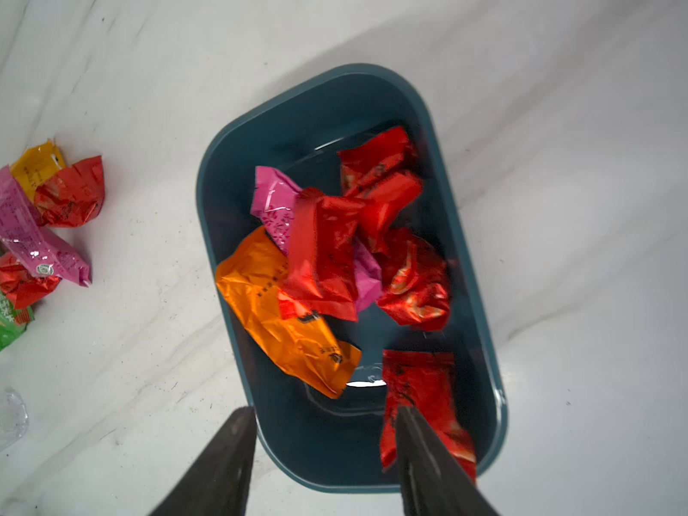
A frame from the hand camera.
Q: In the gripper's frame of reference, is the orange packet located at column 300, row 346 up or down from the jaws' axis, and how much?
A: Move 6.6cm down.
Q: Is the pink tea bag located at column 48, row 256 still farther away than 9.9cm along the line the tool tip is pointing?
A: yes
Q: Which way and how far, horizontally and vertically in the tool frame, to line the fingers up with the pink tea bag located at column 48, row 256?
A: It's 28.8cm to the left and 4.3cm down.
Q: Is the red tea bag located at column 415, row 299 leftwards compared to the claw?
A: no
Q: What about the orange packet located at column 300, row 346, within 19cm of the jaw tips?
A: yes
